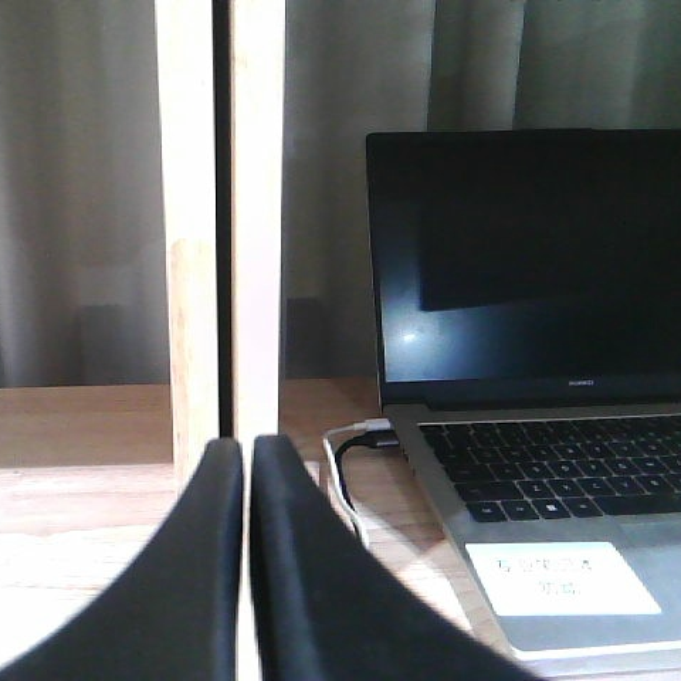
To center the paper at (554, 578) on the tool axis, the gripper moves 152 millimeters right and 178 millimeters down.
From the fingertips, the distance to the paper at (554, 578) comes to 289 millimeters.
